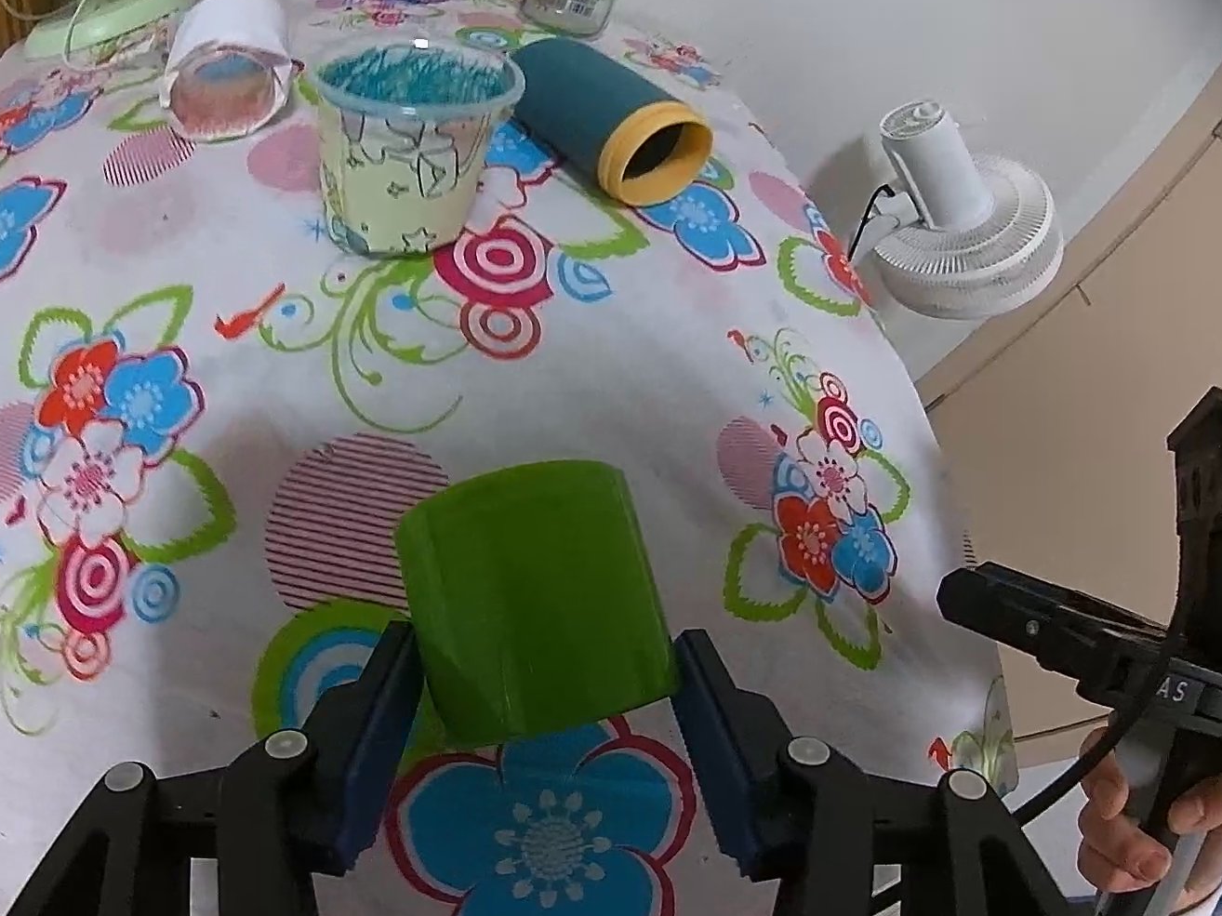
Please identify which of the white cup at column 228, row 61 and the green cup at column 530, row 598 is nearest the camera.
The green cup
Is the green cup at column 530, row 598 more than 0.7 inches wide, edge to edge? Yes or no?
Yes
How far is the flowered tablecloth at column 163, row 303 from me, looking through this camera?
6.7 inches
